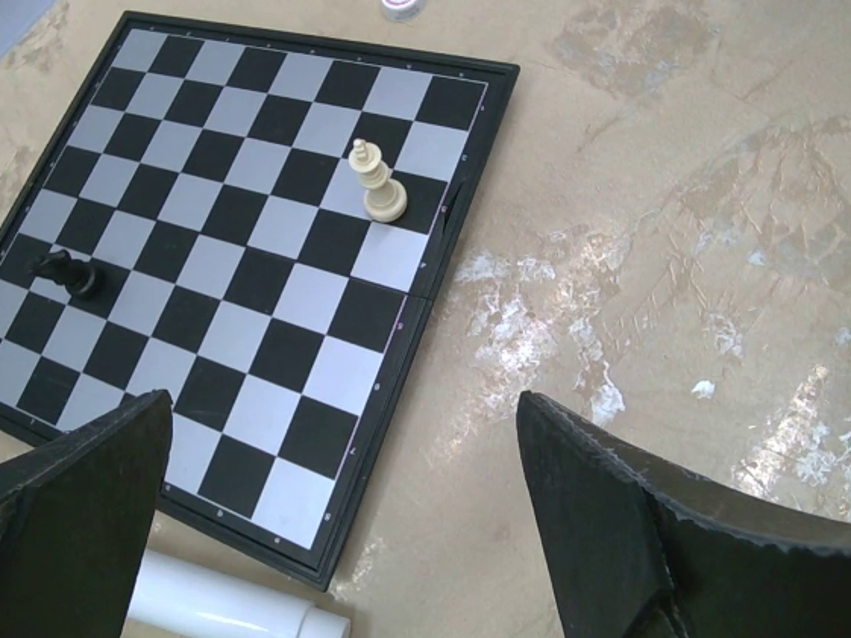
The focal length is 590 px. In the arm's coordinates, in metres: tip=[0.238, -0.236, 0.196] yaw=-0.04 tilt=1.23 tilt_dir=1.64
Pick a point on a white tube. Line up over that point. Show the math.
White tube: at (222, 611)
Where the gripper would land: (448, 473)
Offset right in the image ≈ -0.109 m
Offset up in the image ≈ -0.065 m
Image right, in the arm's axes = (cos(yaw), sin(yaw)) = (cos(-0.04), sin(-0.04)) = (0.999, -0.040)
Image up, in the arm's axes = (-sin(yaw), cos(yaw)) = (0.040, 0.999)
Move = offset right · image right + offset up · image up = -0.109 · (0.999, -0.040) + (-0.065) · (0.040, 0.999) = (-0.111, -0.061) m
Goal = tip + move = (0.238, -0.236) + (-0.111, -0.061) = (0.127, -0.297) m
Distance to move = √((-0.111)² + (-0.061)²) = 0.127 m
Lined up to begin with (within 0.02 m)? 0.127 ≥ 0.02, so no
